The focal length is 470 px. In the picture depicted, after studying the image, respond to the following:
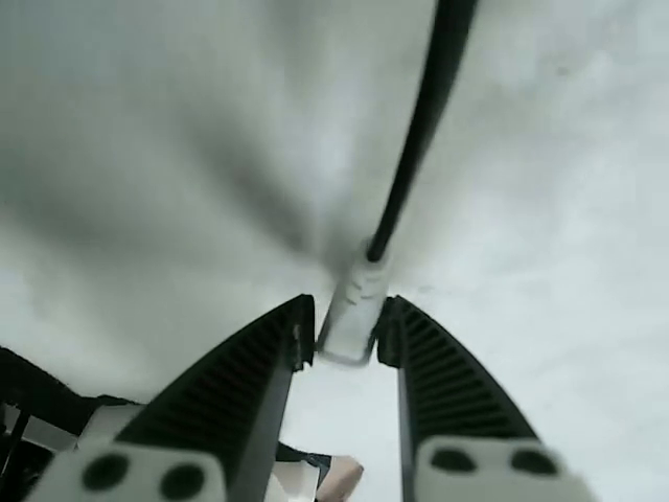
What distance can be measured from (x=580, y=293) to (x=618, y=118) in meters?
0.046

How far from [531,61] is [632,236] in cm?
4.8

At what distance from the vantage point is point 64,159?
11.6 cm

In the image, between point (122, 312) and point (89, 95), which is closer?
point (89, 95)

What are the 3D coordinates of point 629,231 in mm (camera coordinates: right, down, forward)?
(63, -4, 105)

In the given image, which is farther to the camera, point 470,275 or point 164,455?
point 470,275

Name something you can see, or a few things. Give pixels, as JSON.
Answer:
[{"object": "white connector", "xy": [353, 302]}]

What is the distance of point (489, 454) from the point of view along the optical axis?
0.078 meters

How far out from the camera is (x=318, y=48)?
0.090 meters

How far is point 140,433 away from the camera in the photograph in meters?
0.085

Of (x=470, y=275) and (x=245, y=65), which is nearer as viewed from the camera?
(x=245, y=65)

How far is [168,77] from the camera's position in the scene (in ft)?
0.322

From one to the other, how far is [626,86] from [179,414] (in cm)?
10.2

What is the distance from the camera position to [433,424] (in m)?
0.087

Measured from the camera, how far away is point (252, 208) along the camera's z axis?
4.61 inches

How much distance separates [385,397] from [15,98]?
5.30 inches

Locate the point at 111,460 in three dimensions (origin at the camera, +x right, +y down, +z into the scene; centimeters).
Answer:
(-3.7, 3.3, 7.5)

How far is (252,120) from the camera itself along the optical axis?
4.00 inches
